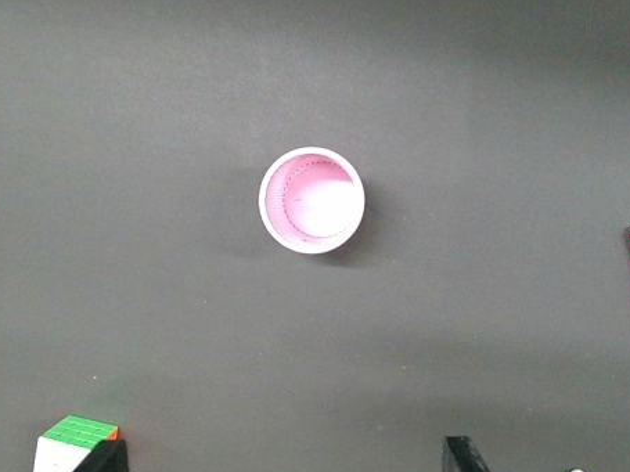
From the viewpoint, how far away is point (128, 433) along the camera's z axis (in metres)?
0.590

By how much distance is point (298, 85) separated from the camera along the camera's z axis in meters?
0.544

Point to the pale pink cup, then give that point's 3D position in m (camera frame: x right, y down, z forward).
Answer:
[310, 200], at (-0.004, -0.035, 0.539)

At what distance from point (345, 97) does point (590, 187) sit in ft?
0.840

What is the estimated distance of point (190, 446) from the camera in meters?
0.583

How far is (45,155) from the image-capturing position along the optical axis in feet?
1.890

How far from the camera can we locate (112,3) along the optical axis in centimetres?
55.7

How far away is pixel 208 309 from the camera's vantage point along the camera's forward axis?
0.570 m

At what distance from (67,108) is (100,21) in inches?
3.74

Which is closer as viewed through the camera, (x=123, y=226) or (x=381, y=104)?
(x=381, y=104)

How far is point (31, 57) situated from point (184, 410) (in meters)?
0.407

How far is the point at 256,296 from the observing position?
0.564 m

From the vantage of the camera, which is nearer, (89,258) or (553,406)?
(553,406)

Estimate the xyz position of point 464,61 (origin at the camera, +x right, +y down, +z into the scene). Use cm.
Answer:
(14.5, -16.8, 52.6)

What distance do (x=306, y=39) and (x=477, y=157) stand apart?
20.4 centimetres

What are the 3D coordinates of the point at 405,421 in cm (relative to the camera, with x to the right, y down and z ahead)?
(9.6, 19.8, 55.8)

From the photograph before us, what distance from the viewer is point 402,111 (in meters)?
0.535

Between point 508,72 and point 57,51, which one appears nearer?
point 508,72
